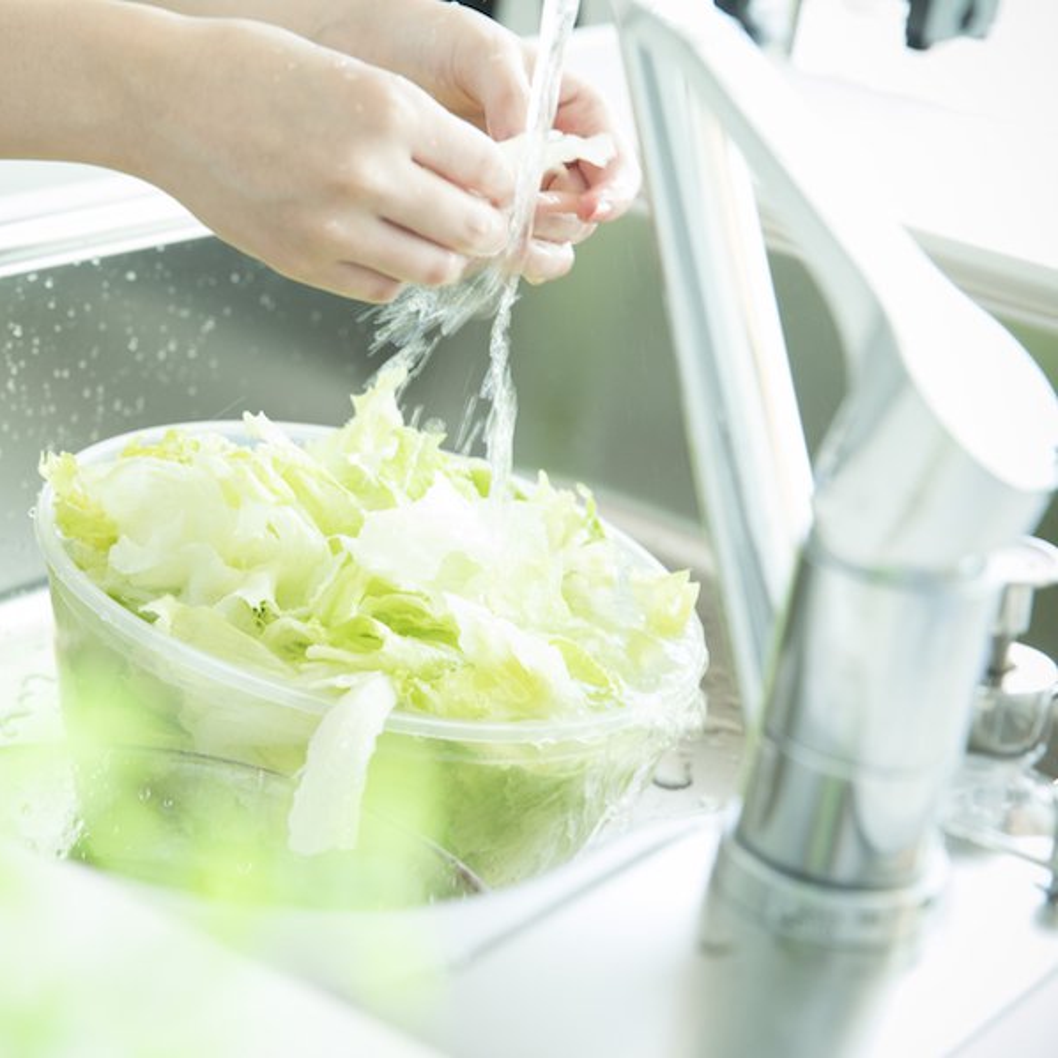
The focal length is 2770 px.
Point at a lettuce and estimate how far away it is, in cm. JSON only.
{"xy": [393, 613], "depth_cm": 92.3}
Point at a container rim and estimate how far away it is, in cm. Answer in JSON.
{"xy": [317, 701], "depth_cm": 87.7}
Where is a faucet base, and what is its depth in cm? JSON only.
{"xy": [814, 904], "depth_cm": 68.4}
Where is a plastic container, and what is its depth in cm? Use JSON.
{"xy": [275, 724], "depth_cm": 88.2}
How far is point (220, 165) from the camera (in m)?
0.904
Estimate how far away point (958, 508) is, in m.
0.623
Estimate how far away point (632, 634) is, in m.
0.962
